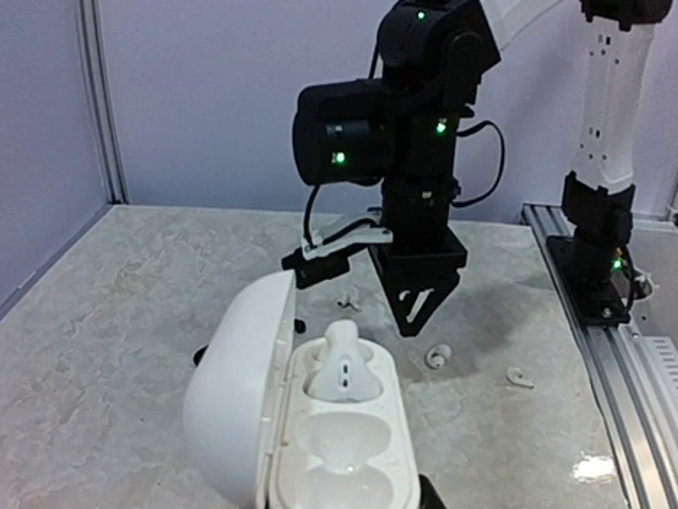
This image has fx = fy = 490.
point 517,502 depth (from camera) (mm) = 346
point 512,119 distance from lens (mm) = 726
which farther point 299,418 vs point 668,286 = point 668,286
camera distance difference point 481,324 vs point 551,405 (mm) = 107
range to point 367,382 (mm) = 96
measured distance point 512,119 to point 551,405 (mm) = 468
